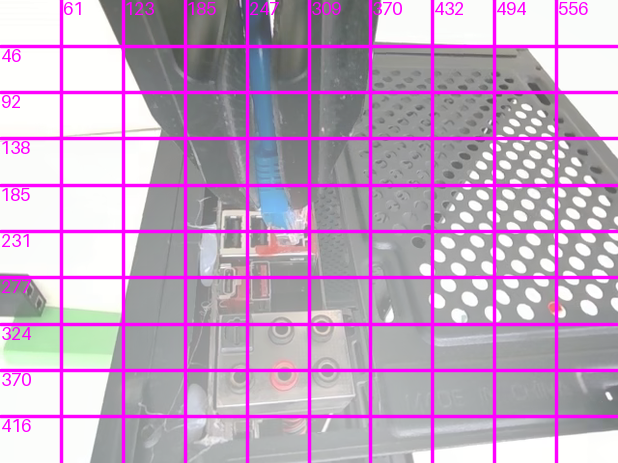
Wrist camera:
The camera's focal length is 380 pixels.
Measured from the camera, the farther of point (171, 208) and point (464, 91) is point (464, 91).
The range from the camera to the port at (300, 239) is 5.2 inches.
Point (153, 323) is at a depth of 4.3 inches.
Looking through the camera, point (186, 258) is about 4.8 inches away.
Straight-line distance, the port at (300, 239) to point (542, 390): 3.3 inches.
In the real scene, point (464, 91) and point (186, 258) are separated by 6.0 inches, point to point.
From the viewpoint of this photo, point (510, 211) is 5.5 inches away.
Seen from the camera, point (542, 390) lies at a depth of 4.0 inches.
